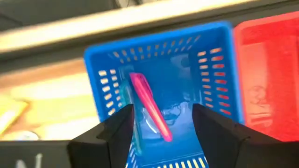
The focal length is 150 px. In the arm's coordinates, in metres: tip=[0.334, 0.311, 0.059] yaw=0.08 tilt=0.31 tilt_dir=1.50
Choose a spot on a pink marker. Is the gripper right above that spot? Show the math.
Pink marker: pixel (150, 106)
Going straight down, the gripper lands at: (157, 100)
Gap right in the picture ≈ -0.008 m
Gap up in the picture ≈ -0.006 m
Picture right, in the arm's axes = (cos(yaw), sin(yaw)) = (cos(0.08), sin(0.08)) = (0.997, 0.080)
Picture up, in the arm's axes = (-sin(yaw), cos(yaw)) = (-0.080, 0.997)
Move = gap right × picture right + gap up × picture up = -0.008 × (0.997, 0.080) + (-0.006) × (-0.080, 0.997) = (-0.007, -0.007) m
Target = tip + move = (0.334, 0.311) + (-0.007, -0.007) = (0.327, 0.304) m
Distance to move = √((-0.007)² + (-0.007)²) = 0.010 m
Lined up (within 0.02 m)? 0.010 < 0.02, so yes
